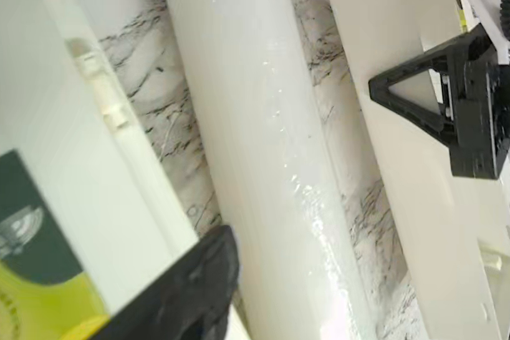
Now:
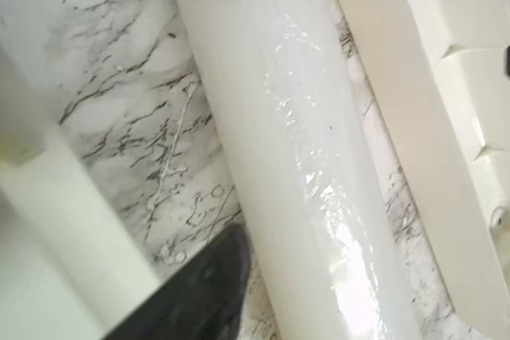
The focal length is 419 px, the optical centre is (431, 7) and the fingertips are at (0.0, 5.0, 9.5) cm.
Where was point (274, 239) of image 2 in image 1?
[249, 241]
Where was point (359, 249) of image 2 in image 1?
[324, 243]
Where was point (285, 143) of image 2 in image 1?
[261, 161]
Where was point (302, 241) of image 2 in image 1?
[272, 242]
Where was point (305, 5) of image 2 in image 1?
[284, 42]
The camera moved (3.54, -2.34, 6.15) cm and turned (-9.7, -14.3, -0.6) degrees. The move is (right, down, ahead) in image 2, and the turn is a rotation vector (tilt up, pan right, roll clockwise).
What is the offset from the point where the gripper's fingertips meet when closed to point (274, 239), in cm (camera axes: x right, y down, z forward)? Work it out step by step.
Same point in image 1: (249, 241)
Lens distortion: small
Corrected for the turn = (249, 241) rotated by (9.7, 14.3, 0.6) degrees = (370, 142)
Shift in y = 142 - 239 = -97 px
Pixels from centre = 142 - 7 = 135 px
Depth = (focal length * move down - pixels from centre * move ahead) / shift = (419 * (-2.34) - 135 * 6.15) / (-97) = (-980.46 - 830.25) / (-97) = -1810.71 / (-97) = 18.7 cm
Right of the camera ≈ -7.0 cm
Down from the camera ≈ 9.7 cm
Offset = (right, down, depth) - fingertips = (-7.0, 9.7, 18.7) - (0.0, 5.0, 9.5) = (-7.0, 4.7, 9.2) cm
If I closed now, would that point be between the fingertips? no
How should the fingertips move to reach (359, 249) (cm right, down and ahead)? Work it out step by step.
Same point in image 1: (324, 243)
Lens distortion: small
Corrected for the turn = (324, 243) rotated by (9.7, 14.3, 0.6) degrees = (433, 151)
Shift in y = 151 - 249 = -98 px
Pixels from centre = 151 - 7 = 144 px
Depth = (focal length * move down - pixels from centre * move ahead) / shift = (419 * (-2.34) - 144 * 6.15) / (-98) = (-980.46 - 885.6) / (-98) = -1866.06 / (-98) = 19.0 cm
Right of the camera ≈ -3.3 cm
Down from the camera ≈ 10.2 cm
Offset = (right, down, depth) - fingertips = (-3.3, 10.2, 19.0) - (0.0, 5.0, 9.5) = (-3.3, 5.2, 9.5) cm
If I closed now, would that point be between the fingertips? no
